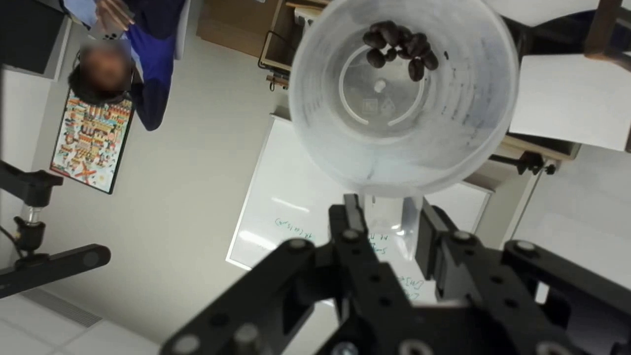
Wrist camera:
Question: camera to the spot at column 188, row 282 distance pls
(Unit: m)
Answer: 2.01 m.

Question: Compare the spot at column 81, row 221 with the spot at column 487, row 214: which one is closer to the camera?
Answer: The spot at column 487, row 214.

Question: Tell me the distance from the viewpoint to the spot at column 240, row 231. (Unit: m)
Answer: 1.96 m.

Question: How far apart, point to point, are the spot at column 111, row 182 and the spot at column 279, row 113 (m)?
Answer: 1.04 m.

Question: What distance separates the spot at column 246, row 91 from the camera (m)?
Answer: 1.91 m.

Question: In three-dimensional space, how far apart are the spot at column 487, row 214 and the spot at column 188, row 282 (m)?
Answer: 1.63 m.

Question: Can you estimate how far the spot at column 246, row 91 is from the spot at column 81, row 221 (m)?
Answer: 1.23 m.

